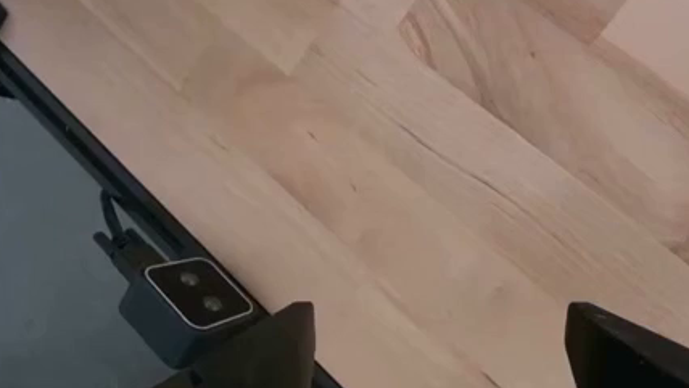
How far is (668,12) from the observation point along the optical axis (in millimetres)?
204

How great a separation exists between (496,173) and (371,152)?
6.2 cm

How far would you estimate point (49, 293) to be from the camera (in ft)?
5.078

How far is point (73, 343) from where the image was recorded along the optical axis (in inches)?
59.27

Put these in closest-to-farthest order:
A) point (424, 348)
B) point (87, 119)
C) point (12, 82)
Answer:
point (424, 348)
point (87, 119)
point (12, 82)

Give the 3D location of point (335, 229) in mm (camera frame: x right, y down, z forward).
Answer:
(-4, 18, 264)

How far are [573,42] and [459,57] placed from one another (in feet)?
0.164

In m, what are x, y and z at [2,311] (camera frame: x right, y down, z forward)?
(-1.020, 0.356, 1.633)

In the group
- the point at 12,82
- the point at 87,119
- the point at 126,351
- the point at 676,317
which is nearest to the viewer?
the point at 676,317

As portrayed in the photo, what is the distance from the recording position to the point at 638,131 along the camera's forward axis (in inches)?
8.14

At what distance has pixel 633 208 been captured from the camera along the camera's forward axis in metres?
0.206

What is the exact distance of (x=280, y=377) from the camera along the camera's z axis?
0.082m

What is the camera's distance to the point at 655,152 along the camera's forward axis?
0.203 m

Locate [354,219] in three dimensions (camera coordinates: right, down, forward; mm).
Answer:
(6, 13, 260)

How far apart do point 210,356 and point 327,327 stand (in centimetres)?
19.1

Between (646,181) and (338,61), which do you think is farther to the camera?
(338,61)

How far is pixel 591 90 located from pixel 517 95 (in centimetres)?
3.1

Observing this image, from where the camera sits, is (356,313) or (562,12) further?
(356,313)

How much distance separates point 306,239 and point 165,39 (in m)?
0.145

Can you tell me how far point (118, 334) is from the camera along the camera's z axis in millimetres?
1432

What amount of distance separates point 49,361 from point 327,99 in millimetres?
1621

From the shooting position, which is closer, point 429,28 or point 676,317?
point 676,317

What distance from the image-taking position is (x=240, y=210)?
0.289 m
